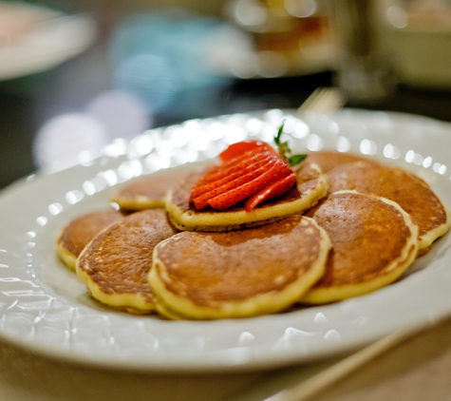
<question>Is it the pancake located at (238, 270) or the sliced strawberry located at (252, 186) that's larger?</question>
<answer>pancake</answer>
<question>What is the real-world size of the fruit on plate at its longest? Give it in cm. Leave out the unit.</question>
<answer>5.3</answer>
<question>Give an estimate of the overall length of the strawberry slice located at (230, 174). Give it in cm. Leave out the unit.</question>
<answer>4.0</answer>
